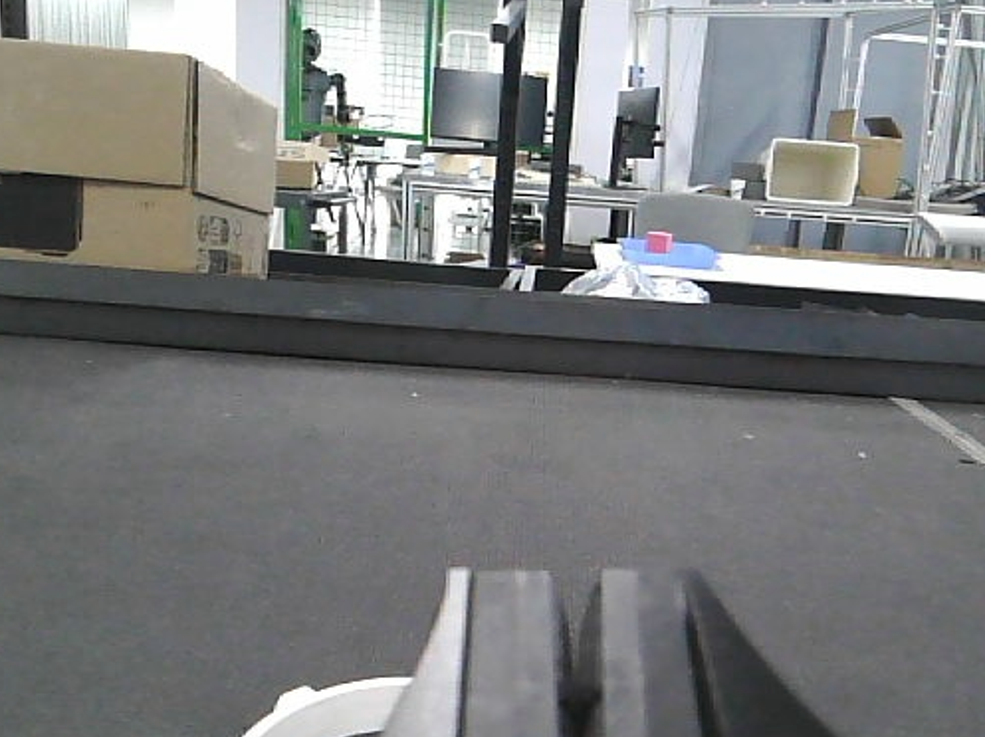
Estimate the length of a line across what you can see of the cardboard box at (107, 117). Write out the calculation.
Physical size: about 12.8 cm
Edge pixels: (98, 179), (117, 50)
Size in the image = sqrt((117 - 98)^2 + (179 - 50)^2) = 130 px
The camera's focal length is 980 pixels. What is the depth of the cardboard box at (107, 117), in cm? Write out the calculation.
Depth = focal length * physical size / size in the image = 980 * 12.8 / 130 = 96.5 cm
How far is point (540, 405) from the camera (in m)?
0.902
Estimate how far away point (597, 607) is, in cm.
10.5
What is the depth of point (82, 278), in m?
0.984
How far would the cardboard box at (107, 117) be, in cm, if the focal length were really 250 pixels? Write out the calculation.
Depth = focal length * physical size / size in the image = 250 * 12.8 / 130 = 24.6 cm
